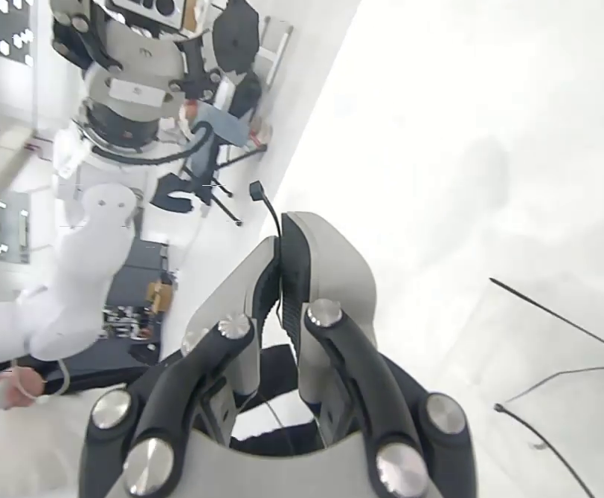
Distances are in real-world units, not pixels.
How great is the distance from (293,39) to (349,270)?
2.645 metres

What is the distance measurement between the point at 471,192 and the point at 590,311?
11.2 centimetres

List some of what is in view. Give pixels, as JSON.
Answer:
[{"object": "zip tie", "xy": [256, 188]}]

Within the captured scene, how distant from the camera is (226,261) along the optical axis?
2.888m

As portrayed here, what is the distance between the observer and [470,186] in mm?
275

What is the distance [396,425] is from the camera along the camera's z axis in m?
0.065

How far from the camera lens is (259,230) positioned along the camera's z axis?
2375 millimetres

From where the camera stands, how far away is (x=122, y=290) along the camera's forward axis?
179.50 inches

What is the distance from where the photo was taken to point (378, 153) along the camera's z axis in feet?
1.234

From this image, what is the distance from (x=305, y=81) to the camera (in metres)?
2.019

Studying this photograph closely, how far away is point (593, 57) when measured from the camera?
21.3cm

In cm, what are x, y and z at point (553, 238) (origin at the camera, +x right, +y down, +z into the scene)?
(15.7, -0.7, 22.1)

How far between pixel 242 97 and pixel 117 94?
2.632m

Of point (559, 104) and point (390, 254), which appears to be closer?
point (559, 104)

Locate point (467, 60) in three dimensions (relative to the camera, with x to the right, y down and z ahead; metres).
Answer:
(0.143, -0.165, 0.292)

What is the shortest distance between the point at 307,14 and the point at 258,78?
2.467 feet

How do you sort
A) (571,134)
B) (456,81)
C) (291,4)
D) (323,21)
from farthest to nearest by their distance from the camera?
(291,4) → (323,21) → (456,81) → (571,134)

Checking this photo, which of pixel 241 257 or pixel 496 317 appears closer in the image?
pixel 496 317
